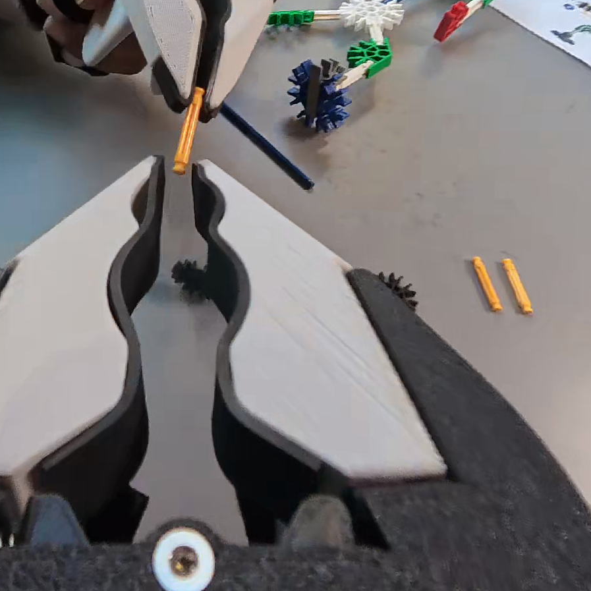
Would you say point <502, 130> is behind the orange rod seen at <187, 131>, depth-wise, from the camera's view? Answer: yes
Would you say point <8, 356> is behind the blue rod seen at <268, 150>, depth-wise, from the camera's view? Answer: no
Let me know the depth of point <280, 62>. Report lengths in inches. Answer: Roughly 12.1 in from the viewpoint.
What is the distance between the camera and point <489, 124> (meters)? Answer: Roughly 0.311 m.
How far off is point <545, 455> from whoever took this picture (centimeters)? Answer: 7.7 cm from the camera.
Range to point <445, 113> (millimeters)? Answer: Maybe 309 mm.
